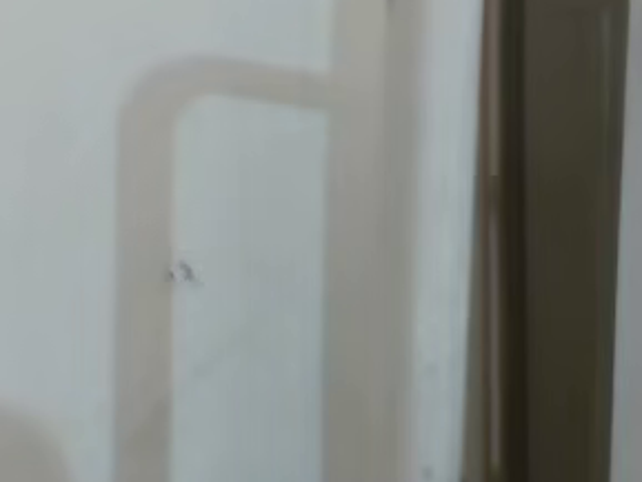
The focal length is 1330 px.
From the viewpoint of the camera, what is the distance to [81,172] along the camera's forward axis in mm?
173

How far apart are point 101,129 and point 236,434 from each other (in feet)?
0.144

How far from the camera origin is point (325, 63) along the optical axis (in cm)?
19.1

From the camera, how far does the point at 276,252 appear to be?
0.185 m

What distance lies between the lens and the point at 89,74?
175 mm

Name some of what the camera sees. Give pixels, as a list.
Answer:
- white handle (443,267)

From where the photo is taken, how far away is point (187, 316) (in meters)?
0.178

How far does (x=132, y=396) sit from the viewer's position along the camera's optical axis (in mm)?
174

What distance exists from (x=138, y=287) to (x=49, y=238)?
13 mm

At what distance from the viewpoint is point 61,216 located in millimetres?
171

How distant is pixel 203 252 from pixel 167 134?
0.053ft

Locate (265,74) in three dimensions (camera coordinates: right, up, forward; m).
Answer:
(-0.008, 0.023, 0.186)

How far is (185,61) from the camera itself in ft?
0.595

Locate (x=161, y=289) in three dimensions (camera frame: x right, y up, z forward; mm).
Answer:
(-21, -6, 177)

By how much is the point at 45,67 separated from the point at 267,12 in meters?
0.033
